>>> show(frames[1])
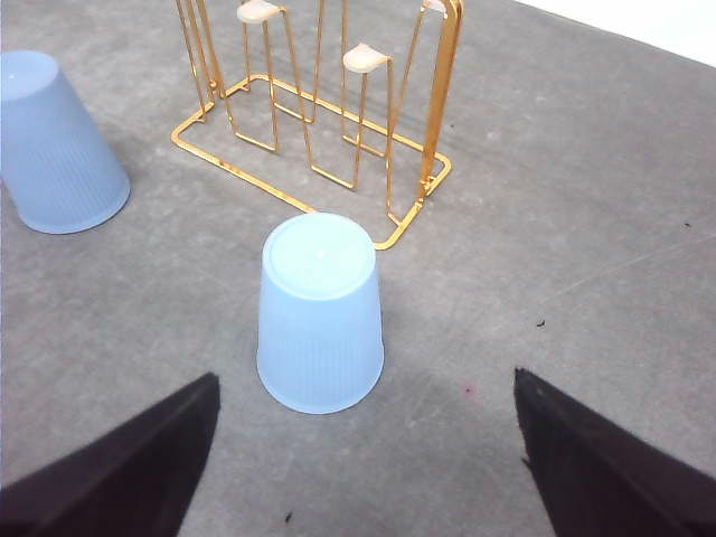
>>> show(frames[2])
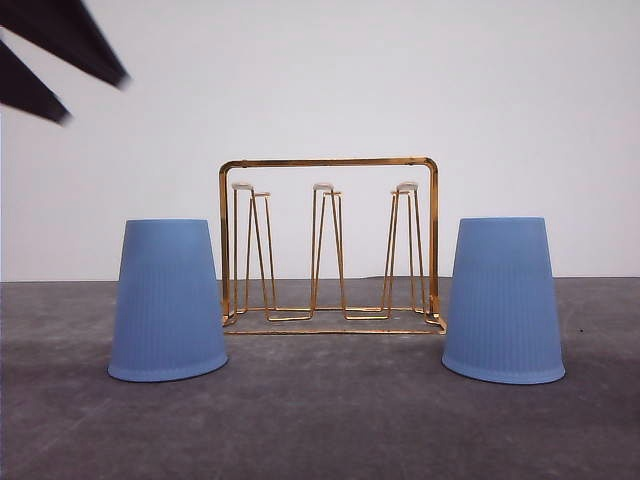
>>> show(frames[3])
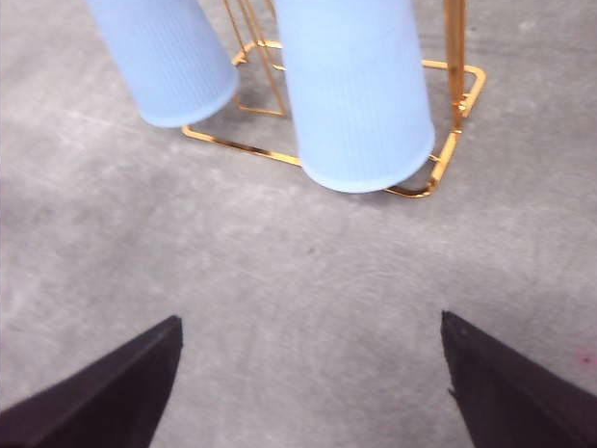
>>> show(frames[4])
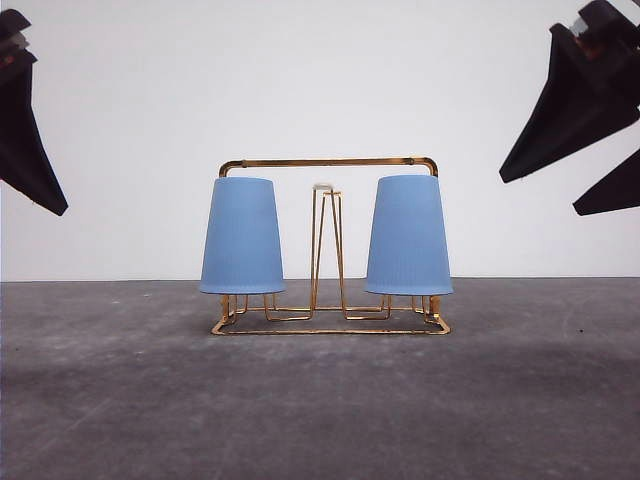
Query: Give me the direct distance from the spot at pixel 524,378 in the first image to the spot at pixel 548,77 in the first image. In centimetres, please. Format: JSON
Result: {"answer_cm": 51.5}
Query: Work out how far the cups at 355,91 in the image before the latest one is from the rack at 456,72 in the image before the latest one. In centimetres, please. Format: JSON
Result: {"answer_cm": 9.0}
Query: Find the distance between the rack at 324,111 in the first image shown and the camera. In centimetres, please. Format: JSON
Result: {"answer_cm": 49.2}
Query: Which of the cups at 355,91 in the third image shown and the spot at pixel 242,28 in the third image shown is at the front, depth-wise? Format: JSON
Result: {"answer": "cups at 355,91 in the third image shown"}
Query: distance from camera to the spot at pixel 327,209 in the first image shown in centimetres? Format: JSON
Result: {"answer_cm": 41.4}
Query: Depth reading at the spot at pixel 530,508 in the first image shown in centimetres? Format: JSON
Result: {"answer_cm": 28.6}
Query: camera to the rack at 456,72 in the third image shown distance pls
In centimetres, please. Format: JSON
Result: {"answer_cm": 26.1}
